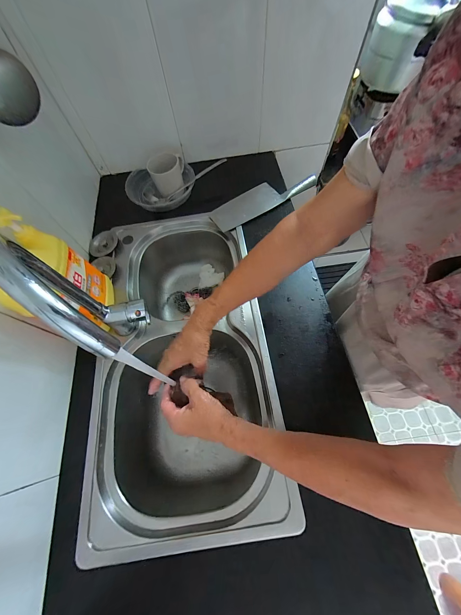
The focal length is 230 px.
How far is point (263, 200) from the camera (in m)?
0.650
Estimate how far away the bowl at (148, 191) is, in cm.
68.3
